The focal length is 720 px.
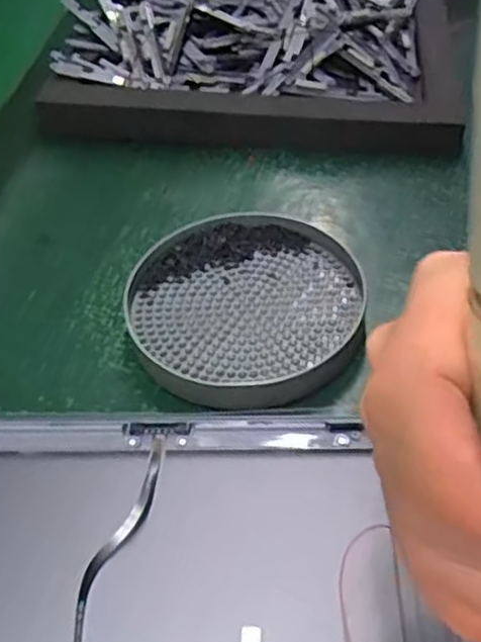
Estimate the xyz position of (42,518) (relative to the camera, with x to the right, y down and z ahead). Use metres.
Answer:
(-0.071, 0.071, 0.273)

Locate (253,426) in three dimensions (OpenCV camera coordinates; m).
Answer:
(0.005, 0.040, 0.285)

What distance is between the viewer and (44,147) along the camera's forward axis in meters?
0.460

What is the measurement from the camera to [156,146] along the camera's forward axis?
0.464 m

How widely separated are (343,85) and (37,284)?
242 mm

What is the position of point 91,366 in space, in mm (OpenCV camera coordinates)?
(-70, 21, 346)

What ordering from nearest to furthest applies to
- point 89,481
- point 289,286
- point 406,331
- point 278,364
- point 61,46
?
point 406,331 → point 89,481 → point 278,364 → point 289,286 → point 61,46

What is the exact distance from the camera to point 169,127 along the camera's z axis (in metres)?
0.458

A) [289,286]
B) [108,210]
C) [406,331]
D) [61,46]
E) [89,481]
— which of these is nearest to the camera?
[406,331]

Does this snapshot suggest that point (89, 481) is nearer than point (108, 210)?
Yes

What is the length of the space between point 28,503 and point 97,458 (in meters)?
0.028

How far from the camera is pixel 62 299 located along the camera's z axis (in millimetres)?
378

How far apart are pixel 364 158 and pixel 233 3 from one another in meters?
0.161

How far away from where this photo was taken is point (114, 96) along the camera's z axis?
45.9cm

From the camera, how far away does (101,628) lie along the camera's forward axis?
24.5 cm

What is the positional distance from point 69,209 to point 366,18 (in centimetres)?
25.4

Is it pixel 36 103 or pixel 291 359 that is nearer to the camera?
pixel 291 359

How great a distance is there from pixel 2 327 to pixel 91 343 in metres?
0.048

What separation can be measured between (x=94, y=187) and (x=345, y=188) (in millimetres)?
153

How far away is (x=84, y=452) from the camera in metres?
0.285

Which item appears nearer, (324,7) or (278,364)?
(278,364)

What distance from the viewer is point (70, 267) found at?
0.396m

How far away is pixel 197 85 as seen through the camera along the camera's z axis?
479 millimetres
